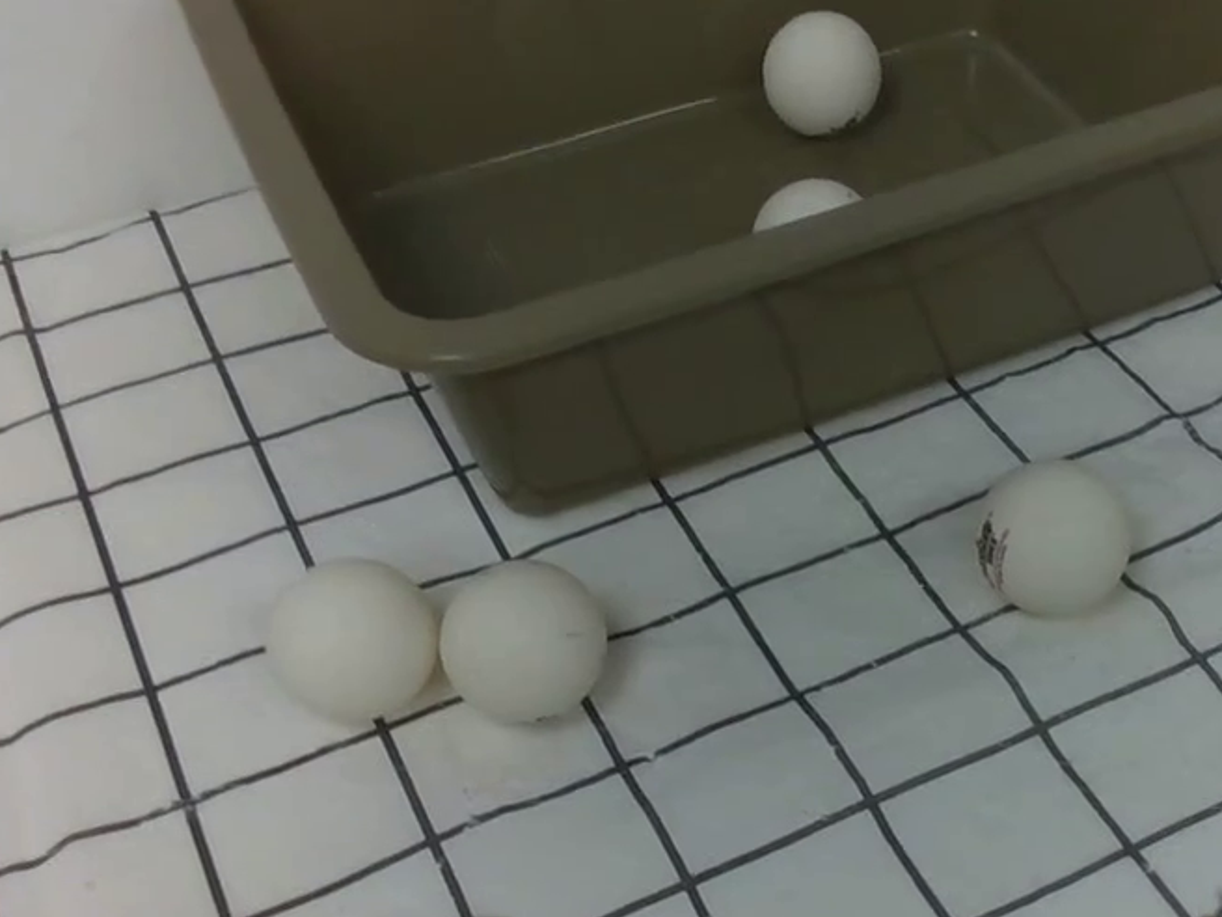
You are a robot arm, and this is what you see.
[request] check: width of the plain ball at pixel (354, 636) < 0.03 meters?
[reply] no
